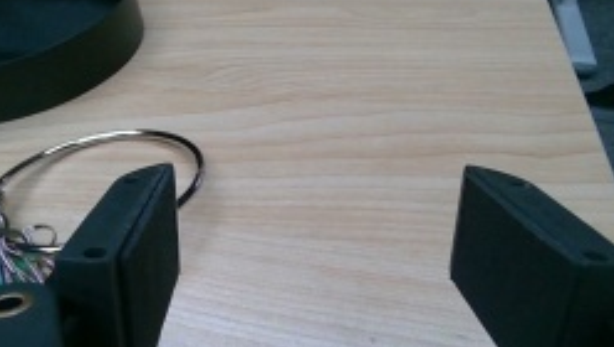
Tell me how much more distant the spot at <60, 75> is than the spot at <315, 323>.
8.8cm
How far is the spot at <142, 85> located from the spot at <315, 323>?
16.7cm
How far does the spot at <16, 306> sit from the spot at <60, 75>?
21.8cm
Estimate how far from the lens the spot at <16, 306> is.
6.6cm
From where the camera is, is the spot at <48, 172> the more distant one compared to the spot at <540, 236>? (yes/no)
yes
